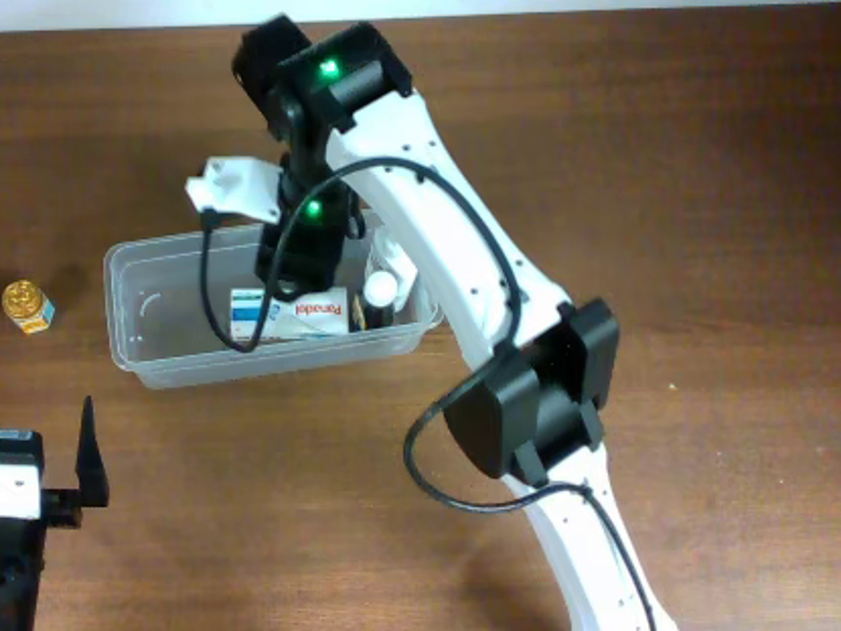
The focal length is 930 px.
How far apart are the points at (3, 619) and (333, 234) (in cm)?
37.1
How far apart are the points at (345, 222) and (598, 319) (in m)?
0.257
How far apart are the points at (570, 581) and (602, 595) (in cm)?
2.3
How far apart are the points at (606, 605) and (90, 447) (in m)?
0.399
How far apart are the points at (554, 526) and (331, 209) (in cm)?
27.9
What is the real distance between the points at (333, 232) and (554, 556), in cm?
29.5
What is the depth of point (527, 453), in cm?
59.4
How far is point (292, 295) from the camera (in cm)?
79.8
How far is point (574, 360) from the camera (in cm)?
60.7
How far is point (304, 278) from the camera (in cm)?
74.4
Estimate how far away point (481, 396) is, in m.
0.557
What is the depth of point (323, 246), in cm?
73.7
